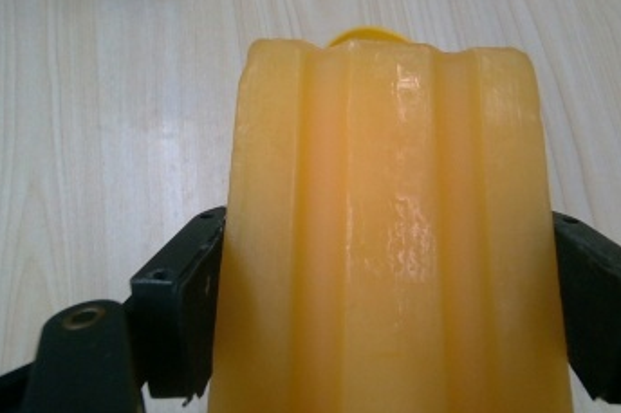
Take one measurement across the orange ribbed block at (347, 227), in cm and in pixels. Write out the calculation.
Real span ≈ 6.7 cm
Opposite edges: (228, 227), (551, 227)
Apparent span = 551 - 228 = 323 px
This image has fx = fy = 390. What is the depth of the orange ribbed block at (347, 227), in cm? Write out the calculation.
Distance = focal length · real span / apparent span = 390 · 6.7 / 323 = 8.1 cm
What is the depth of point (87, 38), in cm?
23.3
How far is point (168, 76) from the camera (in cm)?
22.9
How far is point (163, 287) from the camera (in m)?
0.06
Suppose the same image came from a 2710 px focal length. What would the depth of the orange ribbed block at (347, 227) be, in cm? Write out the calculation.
Distance = focal length · real span / apparent span = 2710 · 6.7 / 323 = 56.2 cm
